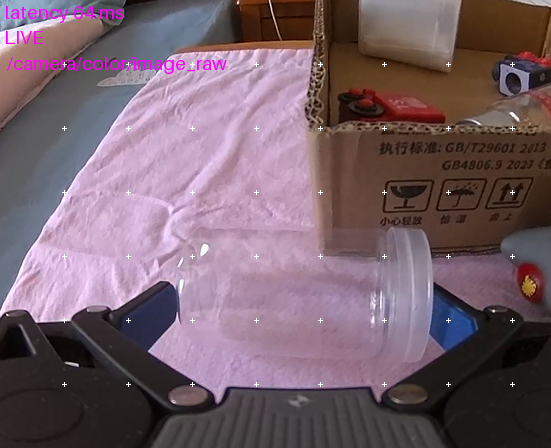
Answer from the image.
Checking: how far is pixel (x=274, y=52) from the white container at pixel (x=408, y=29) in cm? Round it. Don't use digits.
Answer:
fourteen centimetres
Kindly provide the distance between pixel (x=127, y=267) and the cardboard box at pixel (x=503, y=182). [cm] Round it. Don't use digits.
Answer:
nineteen centimetres
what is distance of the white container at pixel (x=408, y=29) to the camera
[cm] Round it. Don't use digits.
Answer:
twenty-six centimetres
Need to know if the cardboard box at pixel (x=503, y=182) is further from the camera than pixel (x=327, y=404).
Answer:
yes
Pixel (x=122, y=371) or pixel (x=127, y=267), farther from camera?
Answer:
pixel (x=127, y=267)
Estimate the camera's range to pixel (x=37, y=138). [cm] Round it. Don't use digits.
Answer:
forty-six centimetres
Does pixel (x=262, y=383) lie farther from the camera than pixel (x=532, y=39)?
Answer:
no
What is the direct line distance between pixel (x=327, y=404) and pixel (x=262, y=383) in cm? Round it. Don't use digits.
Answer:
nine centimetres
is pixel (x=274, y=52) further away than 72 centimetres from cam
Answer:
no
